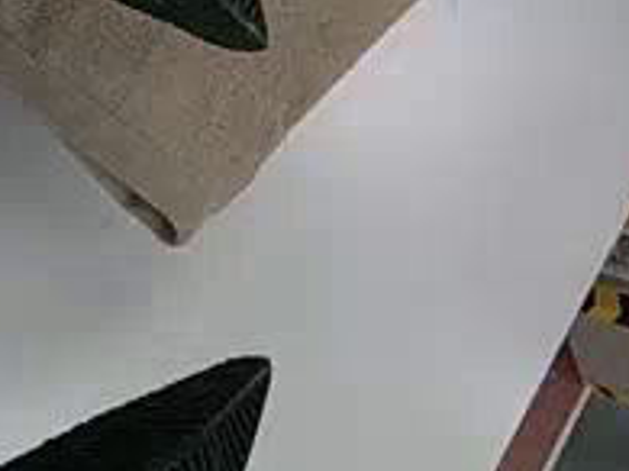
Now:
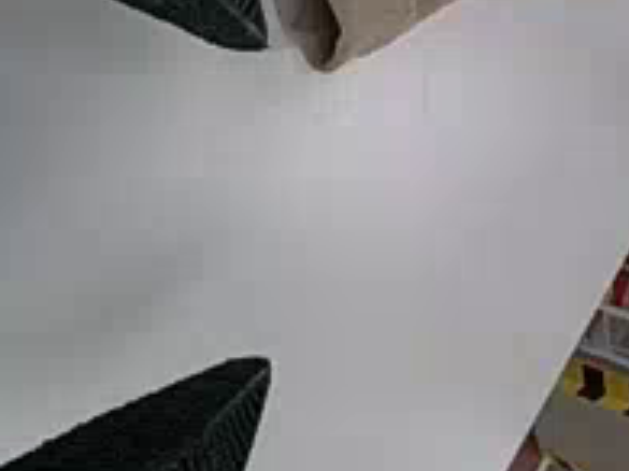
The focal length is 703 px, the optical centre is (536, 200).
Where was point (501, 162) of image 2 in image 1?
[527, 73]
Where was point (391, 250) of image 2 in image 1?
[432, 152]
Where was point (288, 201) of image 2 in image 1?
[339, 104]
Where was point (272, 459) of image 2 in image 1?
[341, 337]
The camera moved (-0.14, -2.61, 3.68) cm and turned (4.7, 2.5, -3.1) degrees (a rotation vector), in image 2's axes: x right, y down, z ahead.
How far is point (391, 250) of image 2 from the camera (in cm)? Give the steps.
In image 1: (432, 152)
Lens distortion: small
With the camera's turn undone = (432, 152) rotated by (-4.7, -2.5, 3.1) degrees = (402, 203)
Shift in y = 203 - 250 = -47 px
Pixels from centre = 203 - 200 = 3 px
Depth = (focal length * move down - pixels from centre * move ahead) / shift = (703 * (-2.61) - 3 * 3.68) / (-47) = (-1834.83 - 11.04) / (-47) = -1845.87 / (-47) = 39.3 cm
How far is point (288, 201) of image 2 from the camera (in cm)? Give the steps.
In image 1: (339, 104)
Lens distortion: small
With the camera's turn undone = (339, 104) rotated by (-4.7, -2.5, 3.1) degrees = (311, 150)
Shift in y = 150 - 201 = -51 px
Pixels from centre = 150 - 200 = -50 px
Depth = (focal length * move down - pixels from centre * move ahead) / shift = (703 * (-2.61) - (-50) * 3.68) / (-51) = (-1834.83 - (-184)) / (-51) = -1650.83 / (-51) = 32.4 cm
